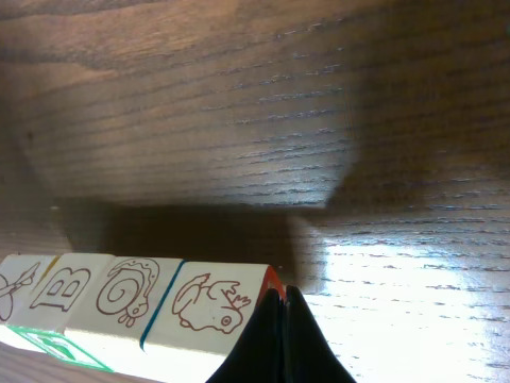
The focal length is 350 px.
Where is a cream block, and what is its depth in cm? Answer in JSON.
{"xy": [218, 290], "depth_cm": 10.0}
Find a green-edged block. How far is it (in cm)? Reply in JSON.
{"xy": [53, 342], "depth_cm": 11.7}
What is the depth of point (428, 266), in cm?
10.4
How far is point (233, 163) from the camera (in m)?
0.12
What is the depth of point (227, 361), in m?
0.06
